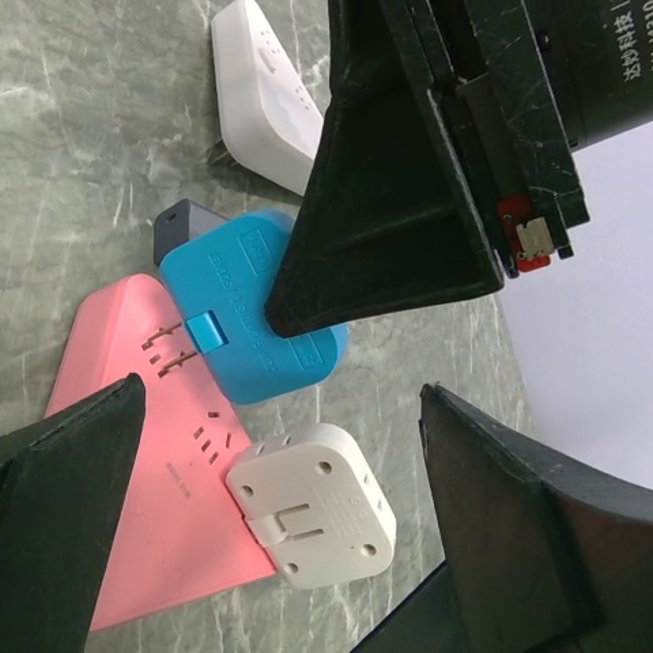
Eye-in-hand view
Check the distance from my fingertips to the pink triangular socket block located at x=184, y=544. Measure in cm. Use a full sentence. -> Measured at the fingertips, my distance to the pink triangular socket block is 8.1 cm.
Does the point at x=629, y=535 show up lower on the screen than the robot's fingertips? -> Yes.
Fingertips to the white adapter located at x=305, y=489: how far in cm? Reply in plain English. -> Straight-line range from the fingertips to the white adapter located at x=305, y=489: 7.4 cm.
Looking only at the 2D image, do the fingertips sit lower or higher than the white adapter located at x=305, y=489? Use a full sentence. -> In the 2D image, the fingertips appear higher than the white adapter located at x=305, y=489.
